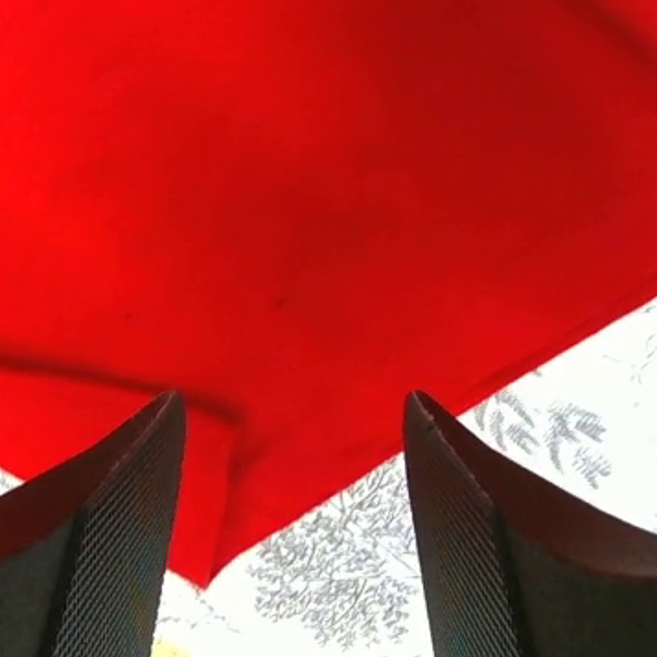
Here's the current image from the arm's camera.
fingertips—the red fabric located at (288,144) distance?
6.3 cm
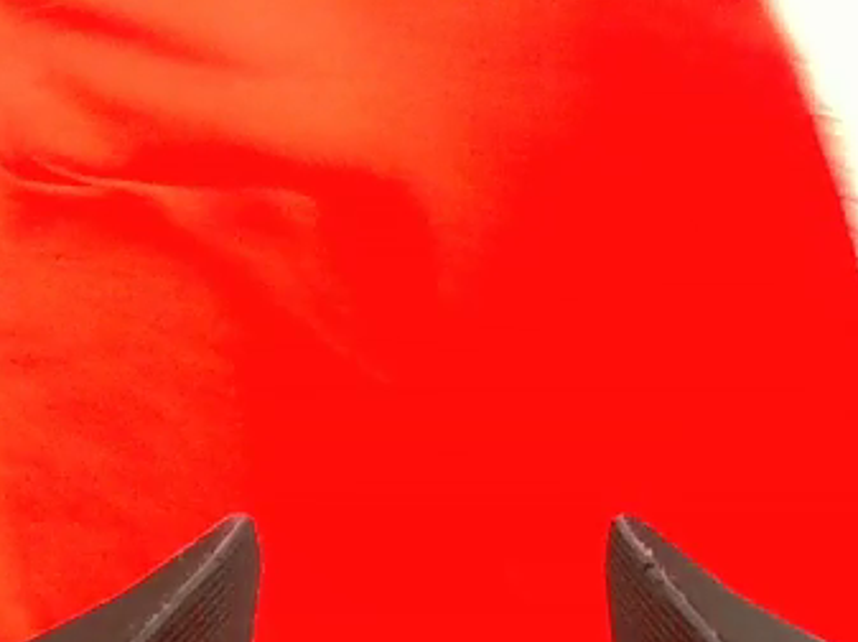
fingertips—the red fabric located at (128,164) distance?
17.3 cm
